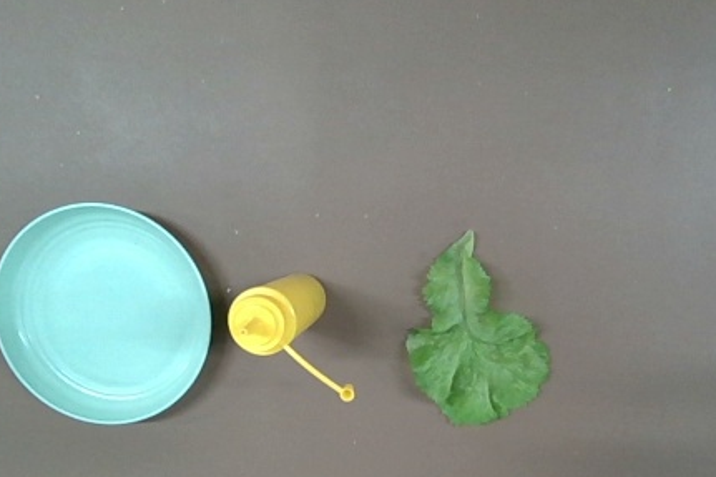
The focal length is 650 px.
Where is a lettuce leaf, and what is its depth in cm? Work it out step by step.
Pixel: (474, 349)
Endpoints: (426, 279), (512, 411)
Apparent span = sqrt((512 - 426)^2 + (411 - 279)^2) = 158 px
Physical span ≈ 14.3 cm
Depth = focal length * physical span / apparent span = 650 * 14.3 / 158 = 58.8 cm
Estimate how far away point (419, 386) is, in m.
0.588
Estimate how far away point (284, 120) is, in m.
0.555
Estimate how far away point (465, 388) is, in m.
0.578
